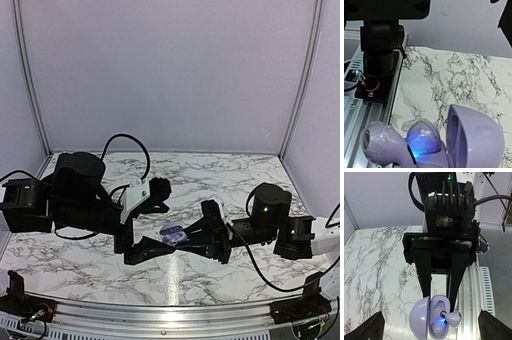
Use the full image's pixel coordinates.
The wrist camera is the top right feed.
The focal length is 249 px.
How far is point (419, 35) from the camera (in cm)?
75.9
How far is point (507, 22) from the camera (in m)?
0.139
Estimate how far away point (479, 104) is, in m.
0.511
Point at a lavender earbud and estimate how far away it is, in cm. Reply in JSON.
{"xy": [380, 143], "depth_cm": 7.7}
